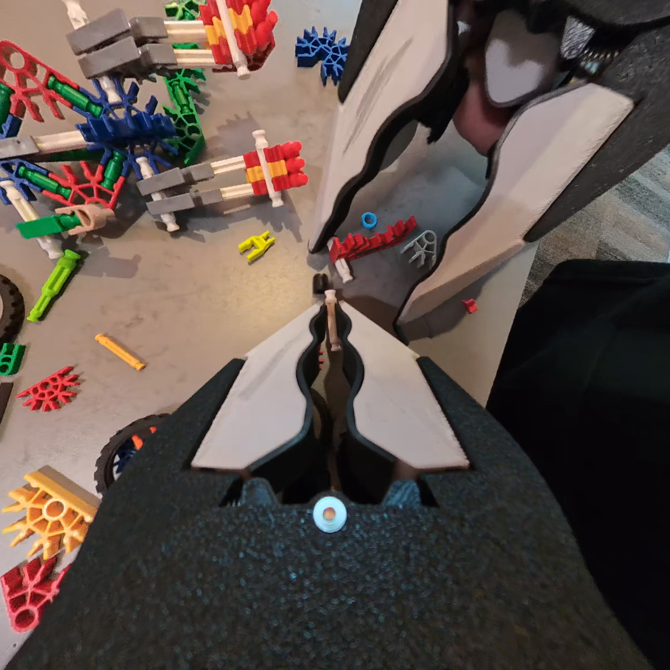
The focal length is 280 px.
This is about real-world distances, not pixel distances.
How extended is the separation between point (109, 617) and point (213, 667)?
1.7cm

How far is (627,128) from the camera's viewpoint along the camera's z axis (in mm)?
78

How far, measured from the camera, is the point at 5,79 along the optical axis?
0.491 ft

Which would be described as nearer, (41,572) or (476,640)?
(476,640)

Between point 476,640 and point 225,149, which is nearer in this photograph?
point 476,640

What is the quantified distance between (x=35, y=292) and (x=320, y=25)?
24.0cm

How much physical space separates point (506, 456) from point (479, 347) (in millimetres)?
124

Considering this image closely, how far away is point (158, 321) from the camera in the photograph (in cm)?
14.4

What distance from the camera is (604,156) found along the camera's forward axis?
0.269ft

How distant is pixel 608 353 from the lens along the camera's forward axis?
14.7 centimetres

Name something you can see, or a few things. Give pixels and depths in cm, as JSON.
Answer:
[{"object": "yellow clip", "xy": [257, 245], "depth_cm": 15.6}, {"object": "small black cap", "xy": [319, 282], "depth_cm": 15.8}, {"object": "orange rod", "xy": [119, 351], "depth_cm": 13.5}, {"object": "lime rod", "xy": [54, 284], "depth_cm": 13.4}, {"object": "short white rod", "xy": [332, 322], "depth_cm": 12.9}]

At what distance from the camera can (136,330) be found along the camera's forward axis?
0.465 ft

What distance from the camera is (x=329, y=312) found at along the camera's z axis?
14.6 centimetres

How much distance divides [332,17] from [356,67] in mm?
152

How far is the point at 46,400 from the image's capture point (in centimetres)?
12.7

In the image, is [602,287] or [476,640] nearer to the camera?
[476,640]

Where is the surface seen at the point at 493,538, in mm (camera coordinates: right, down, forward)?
(27, 35, 48)

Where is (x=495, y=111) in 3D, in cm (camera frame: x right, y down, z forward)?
(6.5, -9.1, 11.4)
